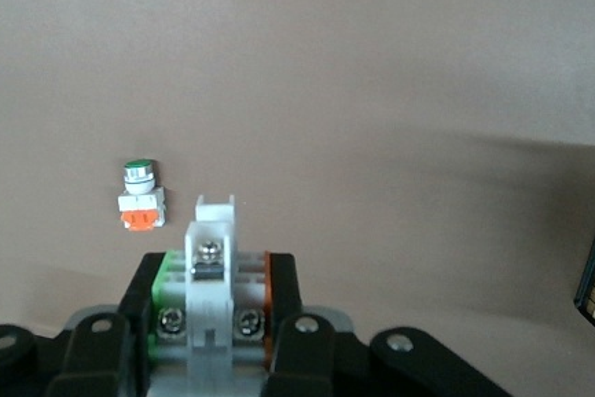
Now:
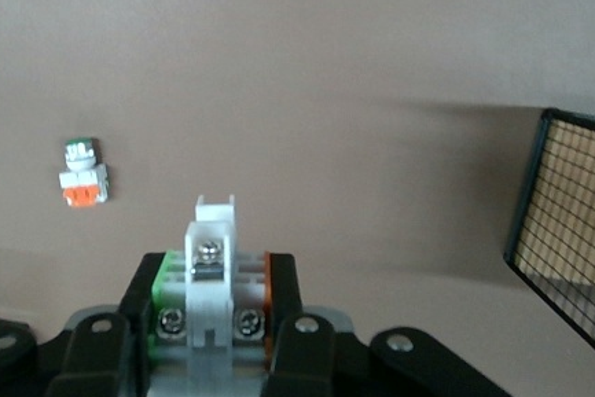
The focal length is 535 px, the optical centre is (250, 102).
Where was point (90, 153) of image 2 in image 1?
[149, 176]
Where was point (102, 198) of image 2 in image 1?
[160, 223]
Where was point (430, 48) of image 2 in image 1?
[507, 83]
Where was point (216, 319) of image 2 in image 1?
moved
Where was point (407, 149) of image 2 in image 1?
[477, 185]
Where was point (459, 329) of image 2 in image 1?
[523, 374]
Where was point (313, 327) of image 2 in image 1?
on the gripper
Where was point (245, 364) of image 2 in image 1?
moved
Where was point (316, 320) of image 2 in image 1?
on the gripper
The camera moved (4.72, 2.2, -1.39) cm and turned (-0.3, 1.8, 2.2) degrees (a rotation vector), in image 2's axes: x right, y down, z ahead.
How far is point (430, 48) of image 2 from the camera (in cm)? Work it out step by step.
Same point in image 1: (507, 83)
Lens distortion: small
Corrected for the turn = (507, 83) rotated by (0.3, -1.8, -2.2) degrees = (486, 71)
Disparity in x = 486 - 430 = 56 px
Pixels from centre = 486 - 250 = 236 px
Depth = (focal length * move right - pixels from centre * move ahead) / disparity = (535 * 4.72 - 236 * (-1.39)) / 56 = (2525.2 - (-328.04)) / 56 = 2853.24 / 56 = 51.0 cm
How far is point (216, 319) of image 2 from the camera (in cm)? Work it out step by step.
Same point in image 1: it moved, so can't triangulate
Depth by eye ≈ 12.8 cm
